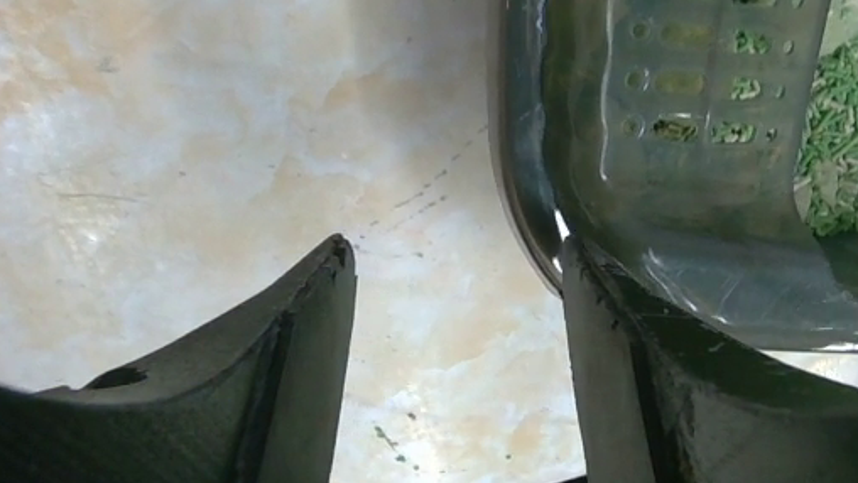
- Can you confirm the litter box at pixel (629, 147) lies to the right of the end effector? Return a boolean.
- true
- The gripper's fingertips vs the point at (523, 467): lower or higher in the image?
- Higher.
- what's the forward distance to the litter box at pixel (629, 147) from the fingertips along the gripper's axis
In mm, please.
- Approx. 11 mm.
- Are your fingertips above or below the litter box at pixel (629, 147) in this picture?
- Below.
